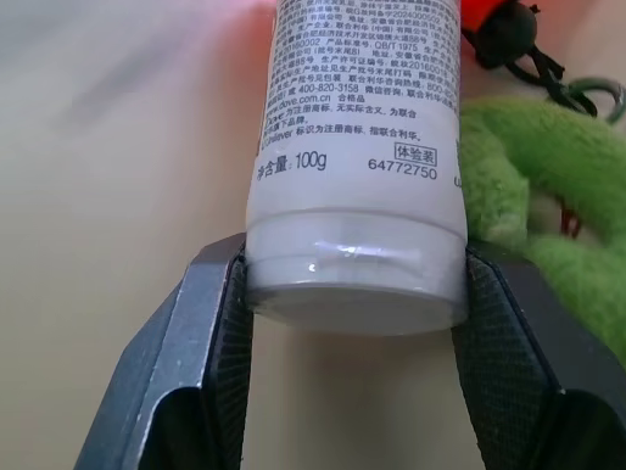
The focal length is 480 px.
(1) From where the camera is, is the surface at (487, 234) the more distant one compared to the surface at (111, 72)? (Y/N)
Solution: N
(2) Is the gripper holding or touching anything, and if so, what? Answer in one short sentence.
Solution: The gripper has a white bottle with printed Chinese text between its fingers.
(3) Figure out the depth difference between the surface at (152, 83) and the closer white tube at (361, 96)
Solution: 8.1 cm
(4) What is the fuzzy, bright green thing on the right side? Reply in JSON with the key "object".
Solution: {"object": "plush toy"}
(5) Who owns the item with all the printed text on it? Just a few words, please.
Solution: Can't tell from the photo.
(6) Guess how far the surface at (202, 12) is from the lens.
Solution: 18.5 cm
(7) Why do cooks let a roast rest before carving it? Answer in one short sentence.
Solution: Resting lets the meat hold on to more of its juices when it is sliced.
